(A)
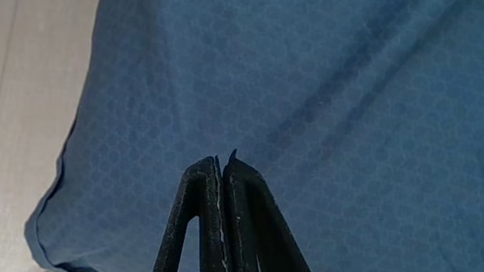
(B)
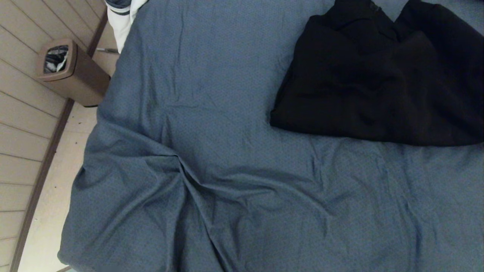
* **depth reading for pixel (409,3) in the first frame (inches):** 10.6
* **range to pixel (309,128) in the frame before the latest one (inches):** 10.2
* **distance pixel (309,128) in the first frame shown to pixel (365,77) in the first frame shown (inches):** 1.4
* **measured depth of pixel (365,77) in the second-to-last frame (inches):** 10.2
